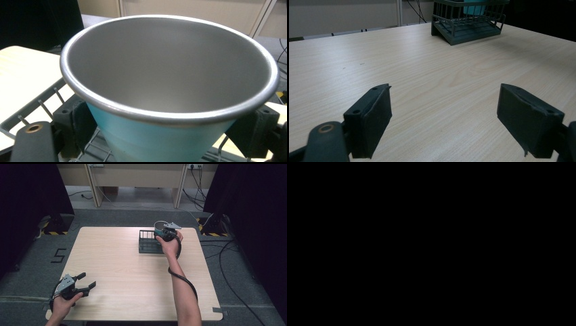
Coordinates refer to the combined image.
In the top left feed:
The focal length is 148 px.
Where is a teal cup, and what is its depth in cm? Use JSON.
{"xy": [152, 134], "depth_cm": 4.7}
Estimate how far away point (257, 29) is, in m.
1.173
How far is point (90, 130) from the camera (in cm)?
8.2
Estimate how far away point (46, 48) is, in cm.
114.6
